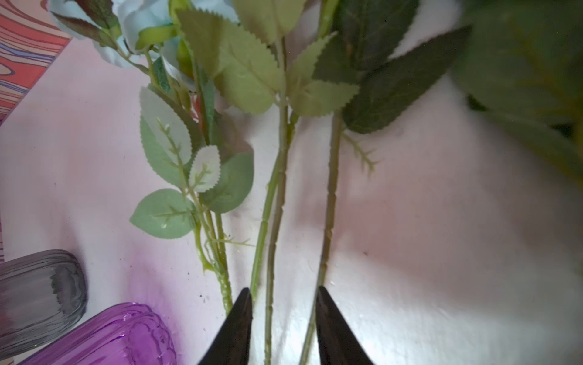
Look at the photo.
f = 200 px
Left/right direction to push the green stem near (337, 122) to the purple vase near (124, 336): left.
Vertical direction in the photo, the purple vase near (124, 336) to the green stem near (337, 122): up.
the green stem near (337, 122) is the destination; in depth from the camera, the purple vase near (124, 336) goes closer
